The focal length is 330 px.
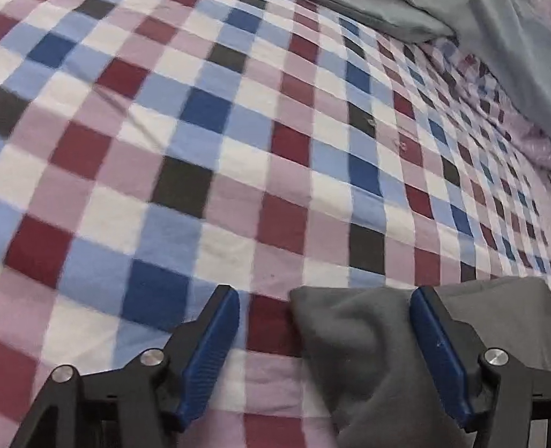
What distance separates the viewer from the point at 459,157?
0.921 feet

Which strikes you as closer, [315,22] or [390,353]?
[390,353]

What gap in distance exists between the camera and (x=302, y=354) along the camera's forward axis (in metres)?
0.129

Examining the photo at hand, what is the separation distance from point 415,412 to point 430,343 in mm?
27

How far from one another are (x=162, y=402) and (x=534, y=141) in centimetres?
67.8

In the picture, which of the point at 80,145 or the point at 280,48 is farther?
the point at 280,48

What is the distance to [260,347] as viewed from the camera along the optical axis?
12.4cm

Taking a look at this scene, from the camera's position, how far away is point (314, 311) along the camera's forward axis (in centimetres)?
12.8

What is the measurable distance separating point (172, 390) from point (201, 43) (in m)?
0.187

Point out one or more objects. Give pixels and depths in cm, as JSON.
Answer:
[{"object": "dark grey garment", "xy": [383, 371], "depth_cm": 10.4}]

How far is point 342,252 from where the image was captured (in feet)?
0.532

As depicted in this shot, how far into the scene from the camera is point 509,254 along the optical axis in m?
0.265

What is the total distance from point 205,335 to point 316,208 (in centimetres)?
9.5

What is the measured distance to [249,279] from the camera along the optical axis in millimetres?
135

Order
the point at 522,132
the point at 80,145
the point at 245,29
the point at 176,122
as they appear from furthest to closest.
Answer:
the point at 522,132 → the point at 245,29 → the point at 176,122 → the point at 80,145

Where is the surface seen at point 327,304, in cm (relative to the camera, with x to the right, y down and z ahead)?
(2.1, 3.3, 13.0)

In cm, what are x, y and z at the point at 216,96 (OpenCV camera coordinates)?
(-3.3, -6.8, 16.7)

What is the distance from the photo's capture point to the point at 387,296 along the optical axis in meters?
0.118
